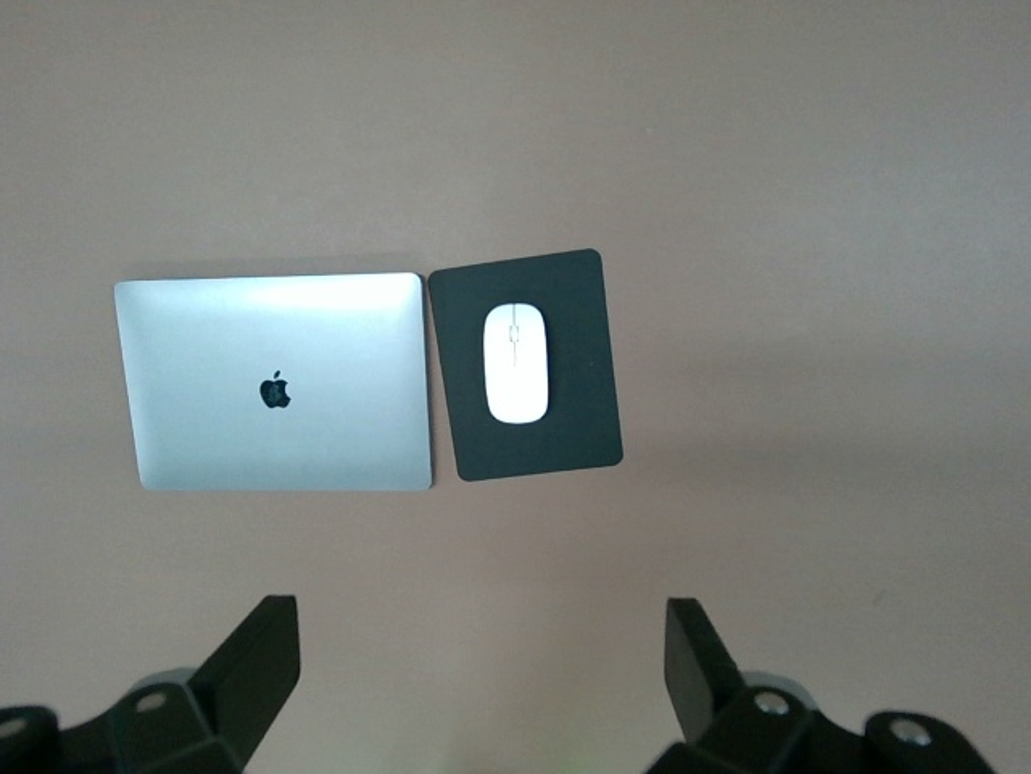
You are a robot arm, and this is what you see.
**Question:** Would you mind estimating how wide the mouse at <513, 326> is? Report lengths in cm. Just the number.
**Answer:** 5.8

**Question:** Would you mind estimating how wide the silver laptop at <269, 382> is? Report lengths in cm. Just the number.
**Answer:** 21.0

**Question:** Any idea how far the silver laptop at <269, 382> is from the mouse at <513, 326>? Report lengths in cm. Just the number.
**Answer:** 24.7

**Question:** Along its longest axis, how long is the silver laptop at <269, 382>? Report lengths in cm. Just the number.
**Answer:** 30.5

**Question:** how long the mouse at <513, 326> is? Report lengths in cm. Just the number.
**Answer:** 11.2

